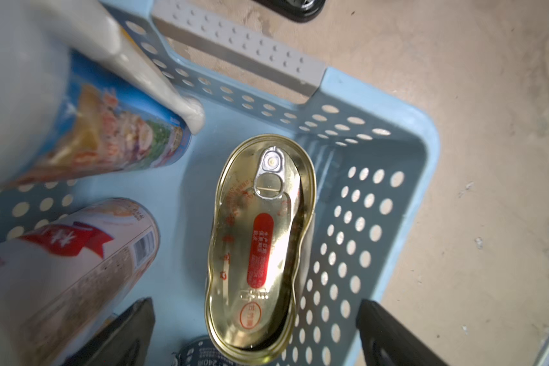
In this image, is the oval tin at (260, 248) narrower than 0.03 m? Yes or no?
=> No
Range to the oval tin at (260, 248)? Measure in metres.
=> 0.127 m
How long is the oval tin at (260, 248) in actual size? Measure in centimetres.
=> 12.6 cm
